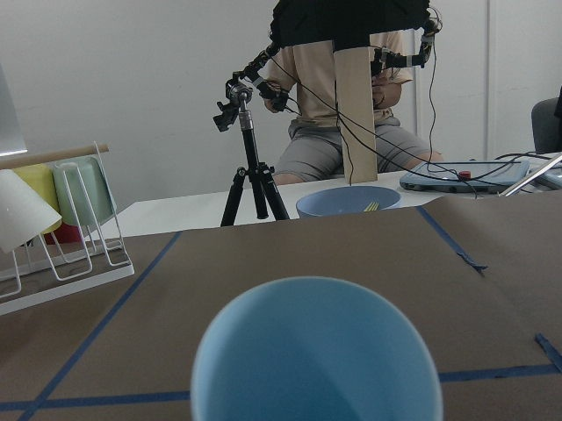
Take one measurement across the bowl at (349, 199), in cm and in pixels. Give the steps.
Real size ≈ 19.8 cm
Edge pixels: (296, 204), (400, 194)
Size in the image = √((400 − 296)² + (204 − 194)²) = 104 px
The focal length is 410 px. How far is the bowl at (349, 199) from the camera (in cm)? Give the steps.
Distance = focal length × real size / size in the image = 410 × 19.8 / 104 = 78.1 cm
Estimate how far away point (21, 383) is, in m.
0.35
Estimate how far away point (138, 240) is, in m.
0.69
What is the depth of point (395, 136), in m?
1.51
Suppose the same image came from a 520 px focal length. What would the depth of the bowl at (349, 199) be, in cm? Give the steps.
Distance = focal length × real size / size in the image = 520 × 19.8 / 104 = 99.0 cm
